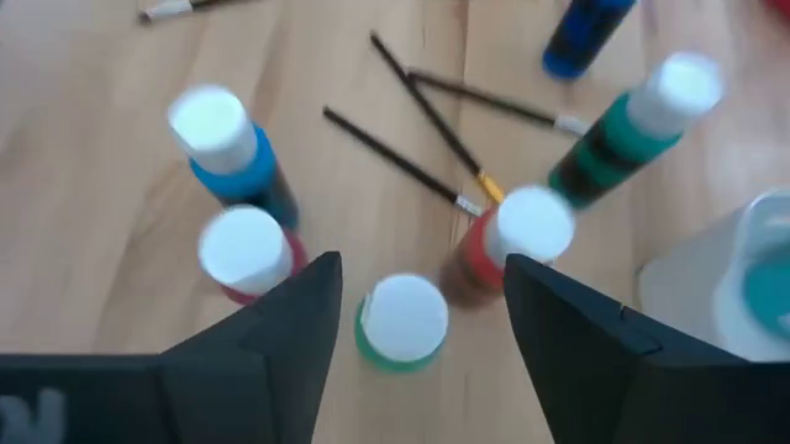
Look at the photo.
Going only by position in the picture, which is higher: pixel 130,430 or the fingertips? The fingertips are higher in the picture.
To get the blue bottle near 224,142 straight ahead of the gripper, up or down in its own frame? In the tool frame, pointing straight at the blue bottle near 224,142 requires the gripper to move up.
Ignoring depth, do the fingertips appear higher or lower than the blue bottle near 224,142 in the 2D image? In the 2D image, the fingertips appear lower than the blue bottle near 224,142.
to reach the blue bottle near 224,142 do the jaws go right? no
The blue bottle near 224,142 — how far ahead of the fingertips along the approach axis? The approach depth from the fingertips to the blue bottle near 224,142 is about 4.7 centimetres.
